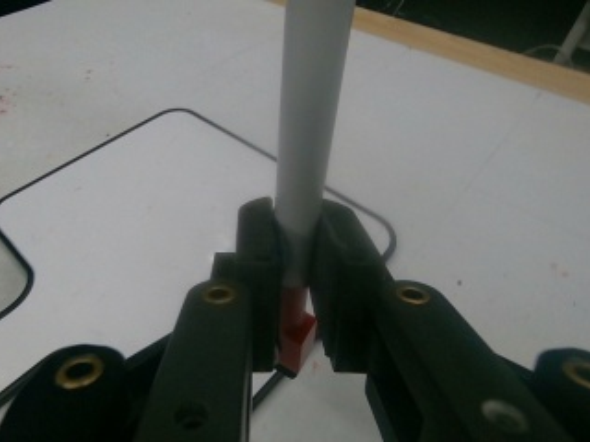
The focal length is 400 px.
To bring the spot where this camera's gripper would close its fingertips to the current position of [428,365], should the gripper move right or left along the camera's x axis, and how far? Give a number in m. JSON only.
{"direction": "right", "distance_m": 0.020}

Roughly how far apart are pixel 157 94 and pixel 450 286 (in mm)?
268

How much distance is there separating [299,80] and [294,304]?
0.059 meters

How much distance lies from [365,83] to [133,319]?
0.271 metres

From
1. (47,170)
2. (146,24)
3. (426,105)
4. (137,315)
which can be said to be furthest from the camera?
(146,24)

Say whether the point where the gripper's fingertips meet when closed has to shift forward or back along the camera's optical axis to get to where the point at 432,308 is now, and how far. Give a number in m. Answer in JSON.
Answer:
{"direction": "back", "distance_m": 0.043}

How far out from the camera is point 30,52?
14.70 inches

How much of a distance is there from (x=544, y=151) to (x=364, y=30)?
0.251m

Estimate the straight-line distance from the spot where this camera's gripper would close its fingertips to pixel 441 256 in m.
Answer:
0.145

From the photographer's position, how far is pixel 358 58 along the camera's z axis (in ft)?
1.257

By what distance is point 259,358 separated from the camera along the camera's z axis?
7.9 cm

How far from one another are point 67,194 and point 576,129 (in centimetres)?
36.6

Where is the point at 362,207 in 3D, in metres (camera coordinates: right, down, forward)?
(0.040, -0.008, 0.250)

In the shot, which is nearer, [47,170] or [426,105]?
[47,170]

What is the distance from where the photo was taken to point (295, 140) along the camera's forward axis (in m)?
0.079

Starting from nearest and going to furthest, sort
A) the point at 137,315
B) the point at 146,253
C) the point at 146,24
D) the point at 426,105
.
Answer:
the point at 137,315, the point at 146,253, the point at 426,105, the point at 146,24

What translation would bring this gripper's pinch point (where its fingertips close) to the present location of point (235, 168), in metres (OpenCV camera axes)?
(-0.039, -0.042, 0.156)

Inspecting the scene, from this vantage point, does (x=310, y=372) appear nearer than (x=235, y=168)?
Yes

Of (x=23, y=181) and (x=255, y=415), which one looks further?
(x=23, y=181)

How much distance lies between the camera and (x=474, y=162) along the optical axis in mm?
287

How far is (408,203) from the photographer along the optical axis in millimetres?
258

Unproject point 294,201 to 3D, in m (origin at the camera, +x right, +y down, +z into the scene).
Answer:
(0.000, -0.004, 0.088)

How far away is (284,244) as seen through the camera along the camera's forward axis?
96 mm

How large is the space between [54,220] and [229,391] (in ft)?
0.746

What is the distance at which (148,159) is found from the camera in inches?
10.65

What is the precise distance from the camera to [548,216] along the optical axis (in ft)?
0.841

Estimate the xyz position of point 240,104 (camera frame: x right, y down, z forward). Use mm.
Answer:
(-45, -96, 326)
